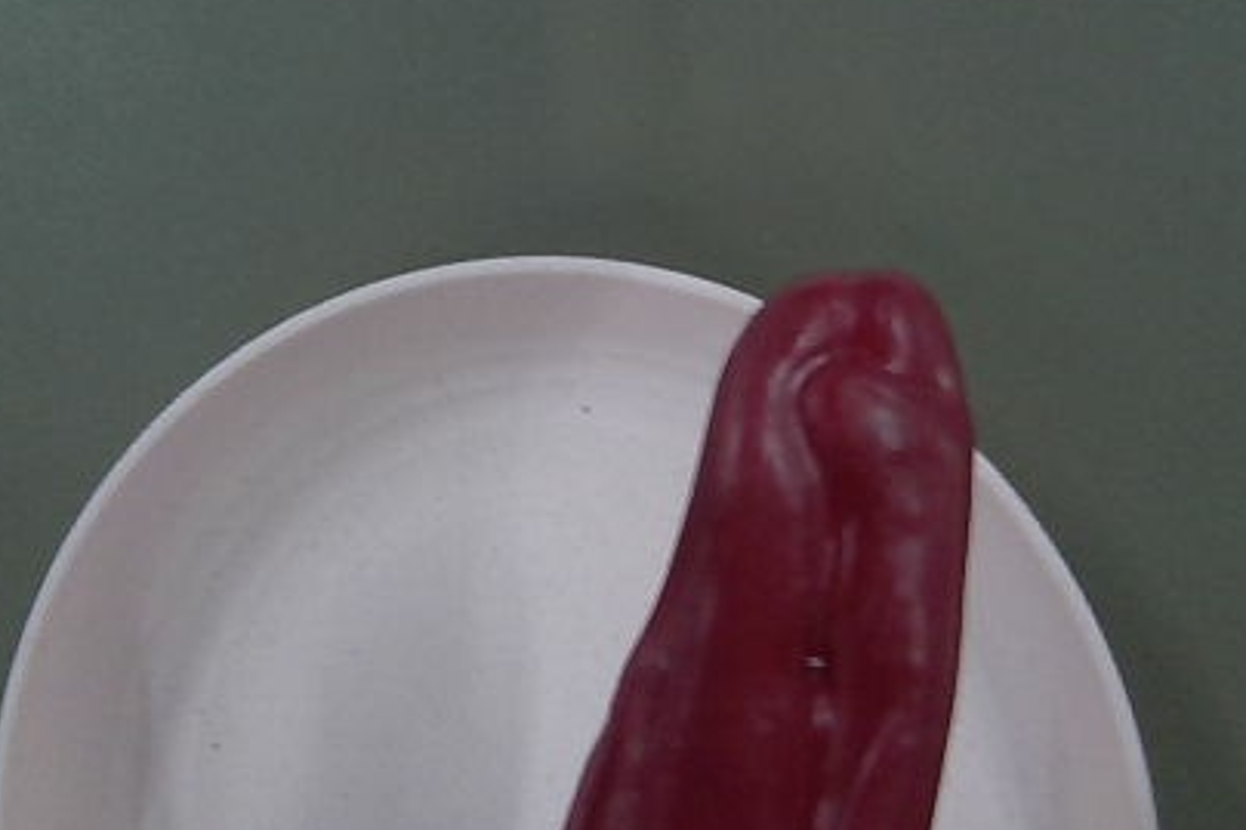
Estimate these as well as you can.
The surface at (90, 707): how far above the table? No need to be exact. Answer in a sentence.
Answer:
It's 2 cm up.
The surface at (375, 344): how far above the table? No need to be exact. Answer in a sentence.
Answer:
It's 2 cm up.
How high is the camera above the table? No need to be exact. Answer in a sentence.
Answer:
The camera is at 27 cm.
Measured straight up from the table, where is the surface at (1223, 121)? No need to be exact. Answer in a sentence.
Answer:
It's 0 cm up.
